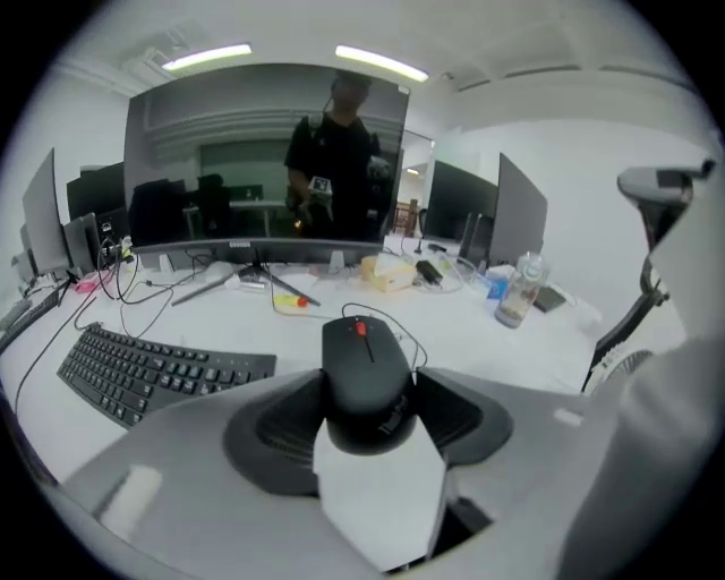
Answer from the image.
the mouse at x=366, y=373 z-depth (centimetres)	10
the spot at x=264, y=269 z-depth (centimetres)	39
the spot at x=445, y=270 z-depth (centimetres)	63
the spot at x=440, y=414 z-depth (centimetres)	8
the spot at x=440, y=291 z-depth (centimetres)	46
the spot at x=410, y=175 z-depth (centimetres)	262
